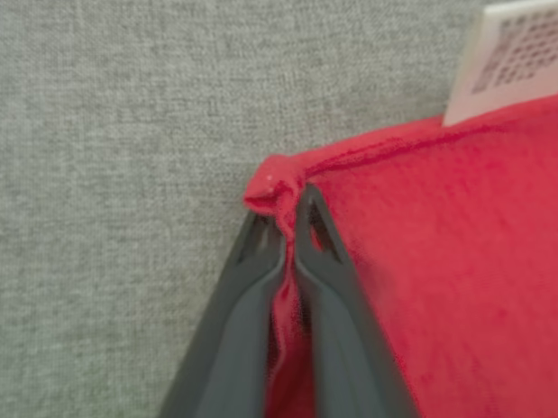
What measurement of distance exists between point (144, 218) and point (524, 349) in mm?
78

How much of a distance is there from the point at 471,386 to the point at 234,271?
0.162 ft

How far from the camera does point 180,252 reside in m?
0.088

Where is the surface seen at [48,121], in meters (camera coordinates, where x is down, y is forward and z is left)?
(-0.019, 0.092, 0.049)

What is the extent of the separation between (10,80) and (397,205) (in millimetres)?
88

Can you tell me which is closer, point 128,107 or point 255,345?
point 255,345

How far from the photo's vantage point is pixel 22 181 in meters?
0.089

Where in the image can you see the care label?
(537, 47)

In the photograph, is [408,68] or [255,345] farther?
[408,68]

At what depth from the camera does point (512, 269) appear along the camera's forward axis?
9.0cm

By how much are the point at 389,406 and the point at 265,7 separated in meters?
0.086

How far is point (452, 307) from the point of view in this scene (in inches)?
3.45

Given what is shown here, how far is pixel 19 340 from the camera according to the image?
0.083 metres

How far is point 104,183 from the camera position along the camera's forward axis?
90 mm

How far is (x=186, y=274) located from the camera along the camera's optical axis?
8.7cm

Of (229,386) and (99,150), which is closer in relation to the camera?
(229,386)

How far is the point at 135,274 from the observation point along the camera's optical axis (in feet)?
0.285

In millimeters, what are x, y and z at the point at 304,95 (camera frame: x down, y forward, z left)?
(-25, 97, -6)
